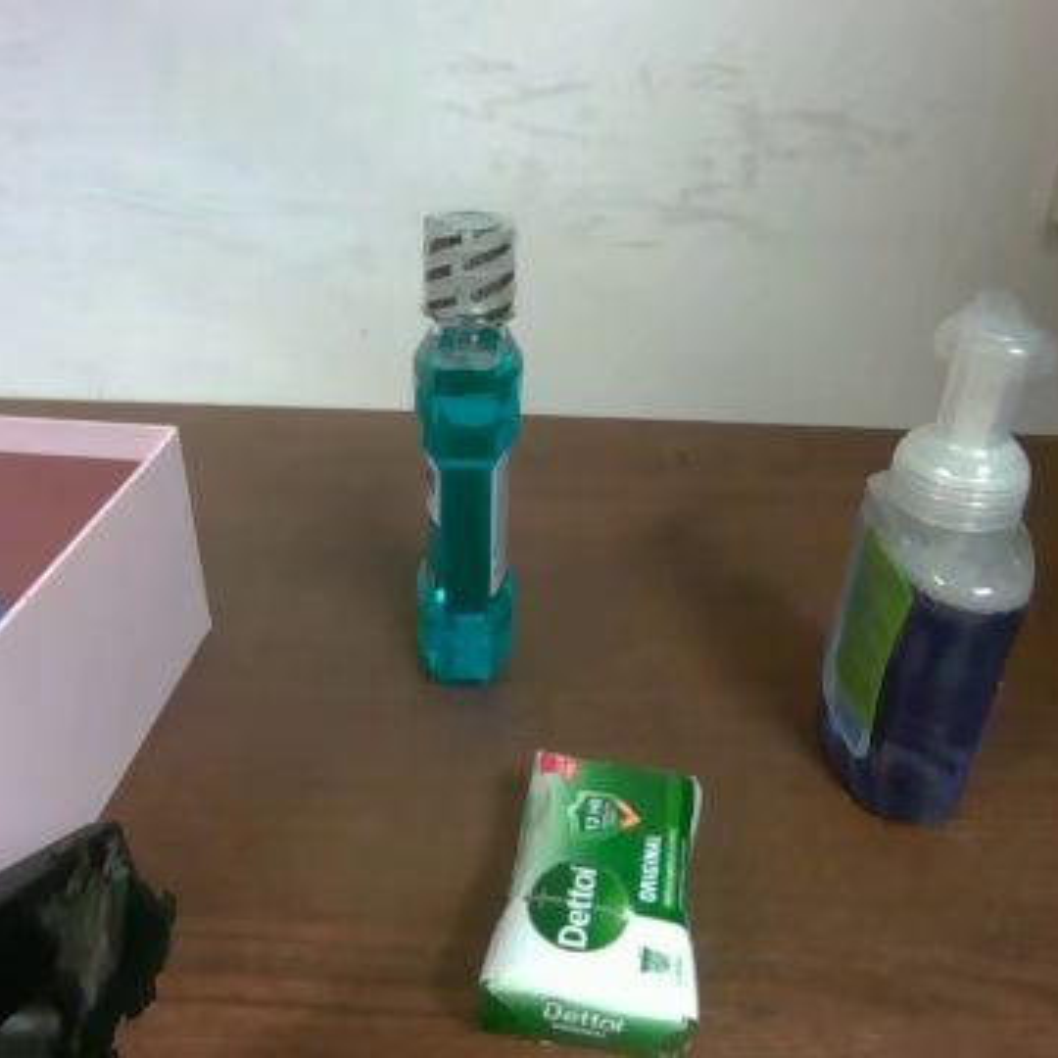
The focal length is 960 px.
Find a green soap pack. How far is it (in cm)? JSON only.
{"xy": [589, 971], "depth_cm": 24.2}
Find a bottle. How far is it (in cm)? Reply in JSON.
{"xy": [941, 577], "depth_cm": 29.4}
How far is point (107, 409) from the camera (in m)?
0.603
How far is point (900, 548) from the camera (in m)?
0.305
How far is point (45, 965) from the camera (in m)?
0.079
